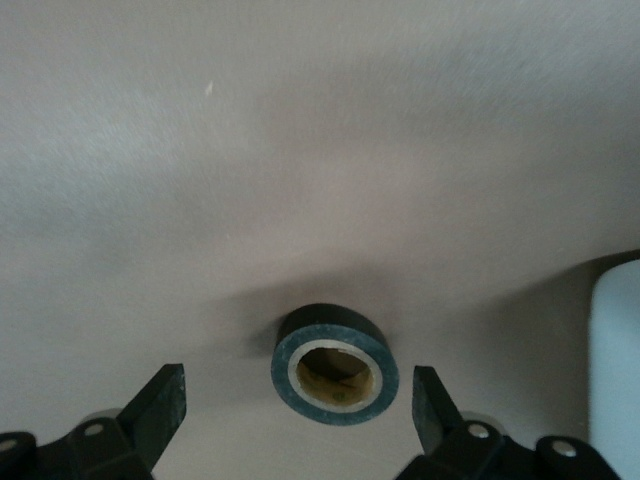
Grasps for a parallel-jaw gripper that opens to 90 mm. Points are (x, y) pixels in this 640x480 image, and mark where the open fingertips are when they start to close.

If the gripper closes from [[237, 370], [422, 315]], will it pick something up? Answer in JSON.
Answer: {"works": true}

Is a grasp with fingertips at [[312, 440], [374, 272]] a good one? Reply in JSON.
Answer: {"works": true}

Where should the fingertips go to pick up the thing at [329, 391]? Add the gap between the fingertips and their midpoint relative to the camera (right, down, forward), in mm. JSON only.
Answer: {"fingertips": [[249, 364], [416, 354]], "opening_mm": 74, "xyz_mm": [4, 51, 171]}

